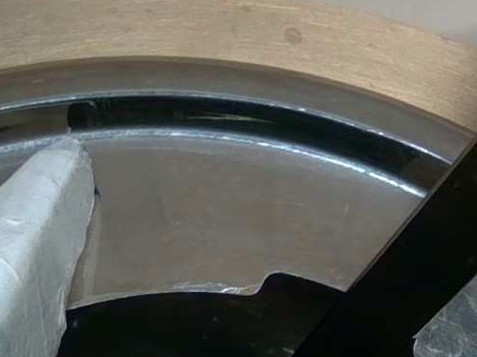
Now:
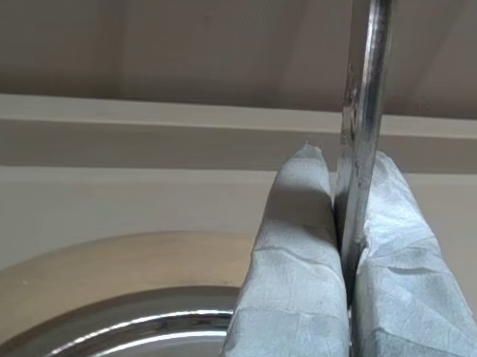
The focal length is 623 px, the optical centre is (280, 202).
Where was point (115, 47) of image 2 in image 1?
out of view
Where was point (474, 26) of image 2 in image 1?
out of view
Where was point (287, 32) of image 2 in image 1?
out of view
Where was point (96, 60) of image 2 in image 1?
out of view
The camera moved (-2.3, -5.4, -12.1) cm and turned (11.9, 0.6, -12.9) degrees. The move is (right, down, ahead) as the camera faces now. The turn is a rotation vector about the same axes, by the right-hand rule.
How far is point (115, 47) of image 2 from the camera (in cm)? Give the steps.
Match in image 1: out of view, so can't triangulate
Estimated depth ≈ 29.6 cm
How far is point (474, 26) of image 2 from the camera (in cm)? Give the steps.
Match in image 1: out of view, so can't triangulate
Estimated depth ≈ 33.2 cm
